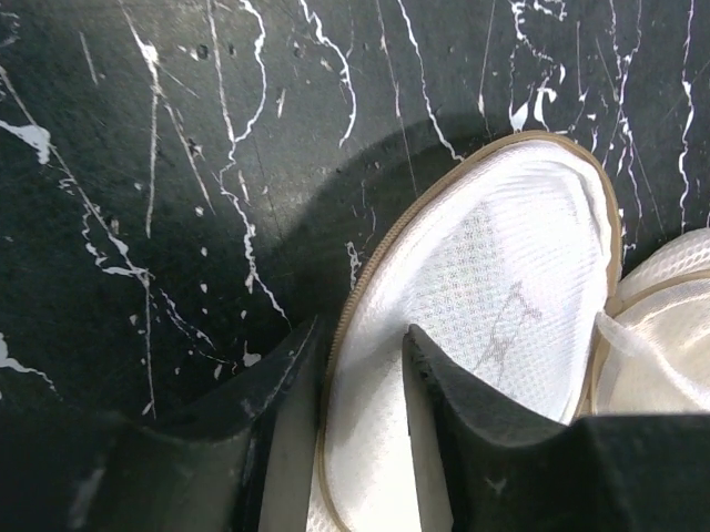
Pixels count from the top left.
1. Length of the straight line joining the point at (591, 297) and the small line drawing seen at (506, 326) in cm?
About 5.2 cm, straight-line.
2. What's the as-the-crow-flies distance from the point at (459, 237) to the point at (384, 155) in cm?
I get 3.5 cm.
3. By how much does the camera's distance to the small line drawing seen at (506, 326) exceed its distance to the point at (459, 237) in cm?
Looks like 2.8 cm.
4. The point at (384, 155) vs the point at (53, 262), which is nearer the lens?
Pretty sure it's the point at (53, 262).
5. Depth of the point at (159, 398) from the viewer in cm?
Somewhere near 13.8 cm.
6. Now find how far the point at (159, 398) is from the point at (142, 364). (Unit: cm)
They're about 1.3 cm apart.
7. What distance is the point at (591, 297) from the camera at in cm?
Around 20.4 cm.
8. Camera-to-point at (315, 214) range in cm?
Estimated at 14.3 cm.
